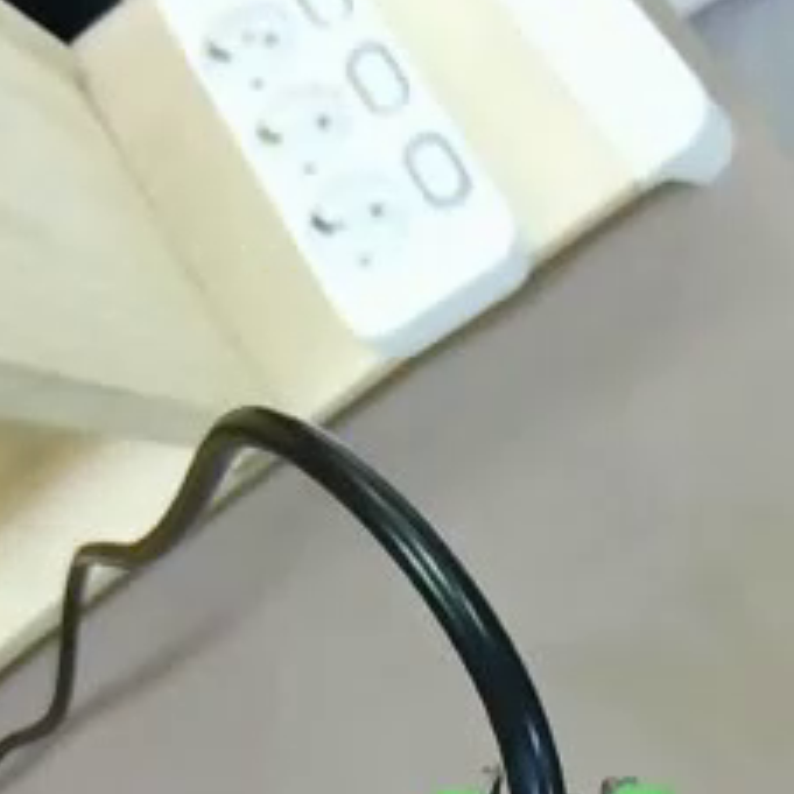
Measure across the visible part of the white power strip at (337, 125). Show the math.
Physical size: about 7.0 cm
Endpoints: (255, 178), (421, 73)
Apparent size = sqrt((421 - 255)^2 + (178 - 73)^2) = 196 px
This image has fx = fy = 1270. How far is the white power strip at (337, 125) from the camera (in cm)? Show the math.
Depth = focal length * physical size / apparent size = 1270 * 7.0 / 196 = 45.4 cm
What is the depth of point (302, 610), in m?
0.521
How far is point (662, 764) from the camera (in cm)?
49.8
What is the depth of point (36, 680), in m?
0.539
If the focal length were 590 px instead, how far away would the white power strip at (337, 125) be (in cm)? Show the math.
Depth = focal length * physical size / apparent size = 590 * 7.0 / 196 = 21.1 cm
